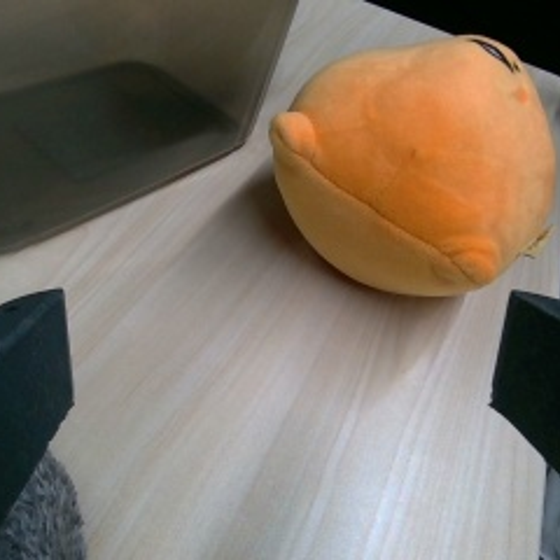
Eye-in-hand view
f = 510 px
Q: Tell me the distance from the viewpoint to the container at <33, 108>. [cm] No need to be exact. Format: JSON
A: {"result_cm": 19}
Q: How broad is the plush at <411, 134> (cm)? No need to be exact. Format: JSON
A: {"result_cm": 12}
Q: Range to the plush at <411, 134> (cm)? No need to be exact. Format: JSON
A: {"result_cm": 20}
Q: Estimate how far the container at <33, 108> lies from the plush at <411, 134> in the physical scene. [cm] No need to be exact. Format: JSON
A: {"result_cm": 14}
